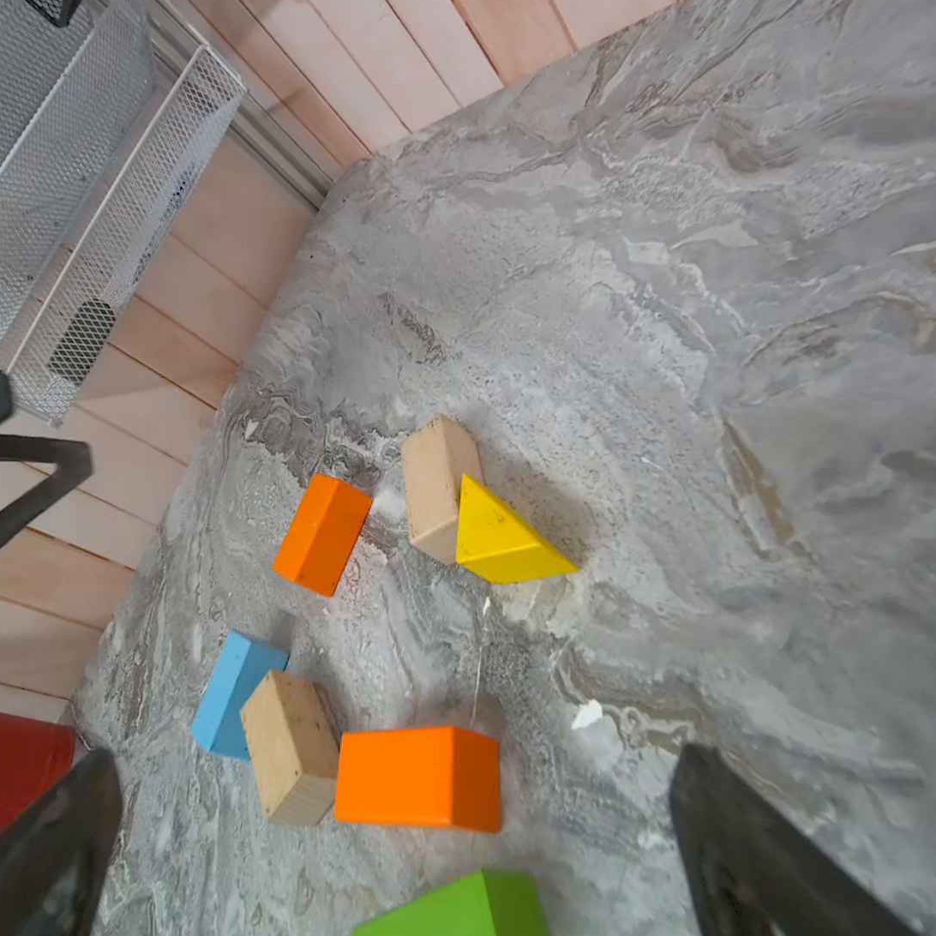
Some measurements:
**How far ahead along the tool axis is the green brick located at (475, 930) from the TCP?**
Along the tool axis, the green brick located at (475, 930) sits beyond the tool tip by 31 millimetres.

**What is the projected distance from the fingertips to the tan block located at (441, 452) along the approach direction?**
Along the tool axis, the tan block located at (441, 452) sits beyond the tool tip by 182 millimetres.

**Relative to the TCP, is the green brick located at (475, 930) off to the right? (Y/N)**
Y

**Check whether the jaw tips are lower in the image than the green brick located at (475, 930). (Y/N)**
N.

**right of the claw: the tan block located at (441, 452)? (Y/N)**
Y

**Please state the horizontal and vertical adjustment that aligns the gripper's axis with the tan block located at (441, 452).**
The sideways and vertical offset from the gripper's axis to the tan block located at (441, 452) is 18 millimetres to the right and 33 millimetres down.

